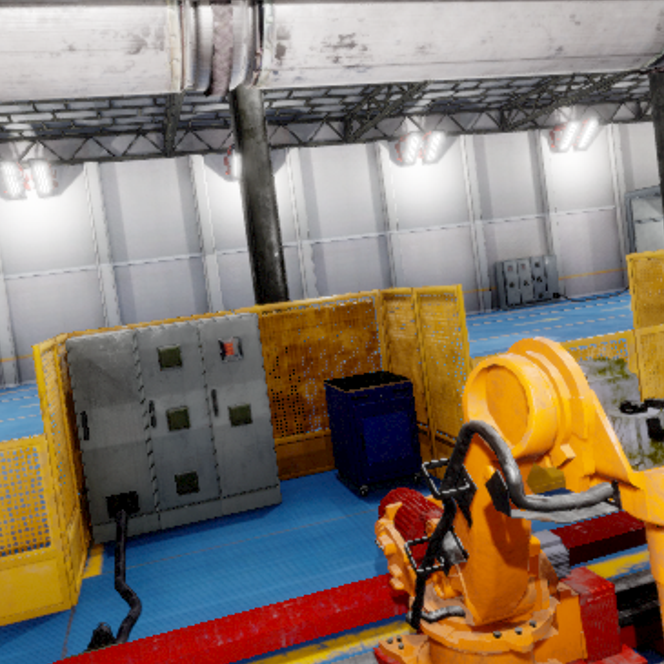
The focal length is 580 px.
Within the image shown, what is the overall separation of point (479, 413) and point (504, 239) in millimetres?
26603

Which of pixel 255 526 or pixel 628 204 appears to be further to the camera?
pixel 628 204

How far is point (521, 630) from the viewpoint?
9.11ft

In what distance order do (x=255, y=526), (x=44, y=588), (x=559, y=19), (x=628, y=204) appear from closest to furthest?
(x=559, y=19)
(x=44, y=588)
(x=255, y=526)
(x=628, y=204)

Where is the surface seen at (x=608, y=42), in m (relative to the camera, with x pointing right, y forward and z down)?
(1.08, 2.35, -1.15)

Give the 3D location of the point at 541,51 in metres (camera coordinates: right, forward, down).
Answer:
(0.80, 2.28, -1.09)

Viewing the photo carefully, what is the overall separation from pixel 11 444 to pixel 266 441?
9.06 feet

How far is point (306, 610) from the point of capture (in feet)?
11.3

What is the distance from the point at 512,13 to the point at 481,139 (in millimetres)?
26304

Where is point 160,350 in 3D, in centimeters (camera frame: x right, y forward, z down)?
(-188, 619, 19)

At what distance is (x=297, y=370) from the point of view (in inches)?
296

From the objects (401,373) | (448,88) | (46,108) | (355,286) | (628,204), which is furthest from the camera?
(628,204)

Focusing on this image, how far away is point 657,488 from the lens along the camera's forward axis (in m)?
1.70

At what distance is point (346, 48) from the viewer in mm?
1993

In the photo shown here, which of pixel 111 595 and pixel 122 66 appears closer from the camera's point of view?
pixel 122 66

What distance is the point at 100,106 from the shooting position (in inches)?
732

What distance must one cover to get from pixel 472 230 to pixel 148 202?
46.4 ft

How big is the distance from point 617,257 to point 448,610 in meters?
29.8

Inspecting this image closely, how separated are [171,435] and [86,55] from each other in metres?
5.10

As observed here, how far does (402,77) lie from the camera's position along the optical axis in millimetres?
2225

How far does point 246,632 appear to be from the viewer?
10.8ft

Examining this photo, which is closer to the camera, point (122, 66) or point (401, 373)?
point (122, 66)

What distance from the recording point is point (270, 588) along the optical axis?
4.93 metres
